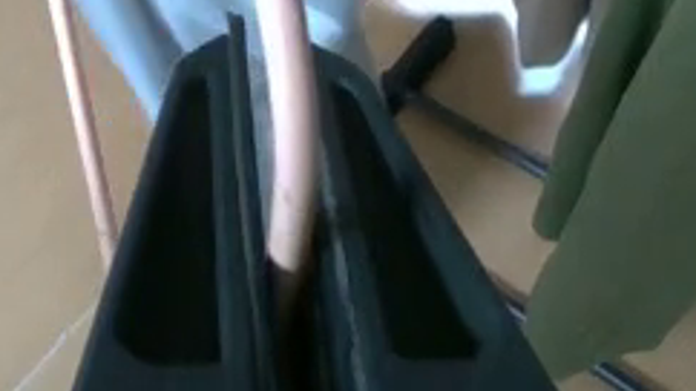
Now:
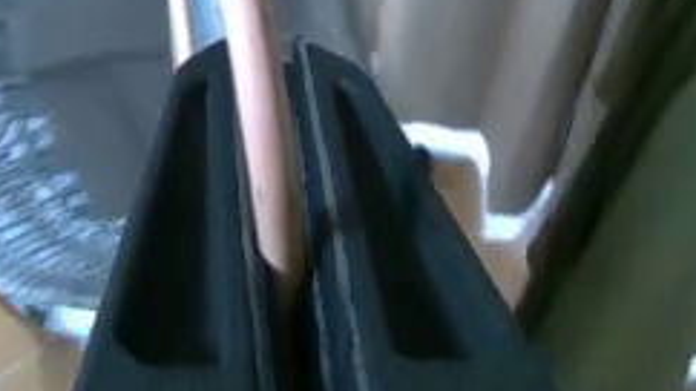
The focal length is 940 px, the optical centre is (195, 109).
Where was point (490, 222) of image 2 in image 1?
[526, 76]
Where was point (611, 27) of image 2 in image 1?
out of view
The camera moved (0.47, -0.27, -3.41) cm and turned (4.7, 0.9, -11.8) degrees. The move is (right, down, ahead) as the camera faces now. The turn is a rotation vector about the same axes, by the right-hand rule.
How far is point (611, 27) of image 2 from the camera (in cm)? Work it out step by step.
In image 1: out of view, so can't triangulate
Depth by eye ≈ 87.8 cm
